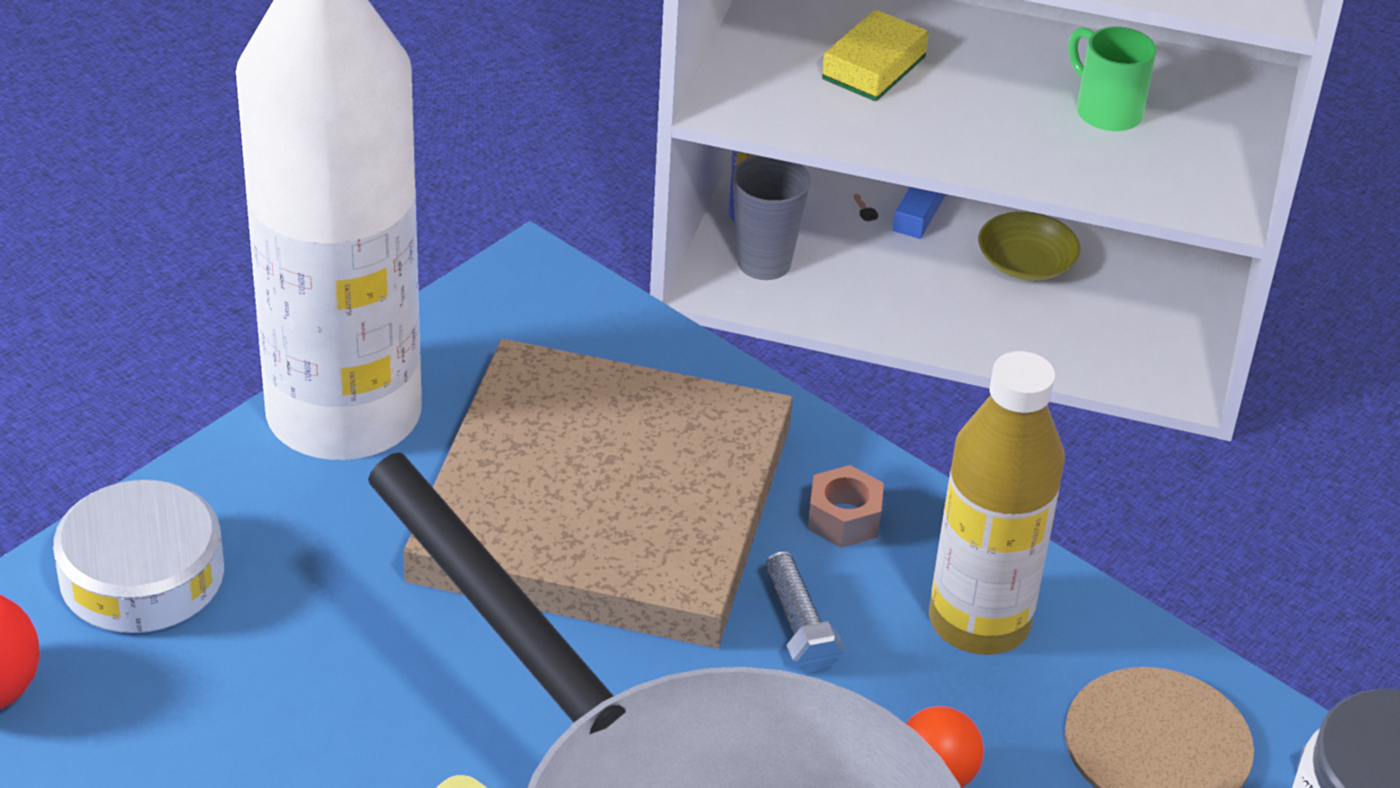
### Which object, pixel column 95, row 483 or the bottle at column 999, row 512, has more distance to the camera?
pixel column 95, row 483

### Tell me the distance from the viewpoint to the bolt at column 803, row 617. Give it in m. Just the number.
1.36

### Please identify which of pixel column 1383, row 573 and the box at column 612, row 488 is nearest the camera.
box at column 612, row 488

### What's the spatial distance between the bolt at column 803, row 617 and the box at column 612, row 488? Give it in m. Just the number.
0.13

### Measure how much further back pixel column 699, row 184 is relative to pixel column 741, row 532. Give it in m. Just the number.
1.39

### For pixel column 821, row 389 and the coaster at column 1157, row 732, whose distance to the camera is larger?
pixel column 821, row 389

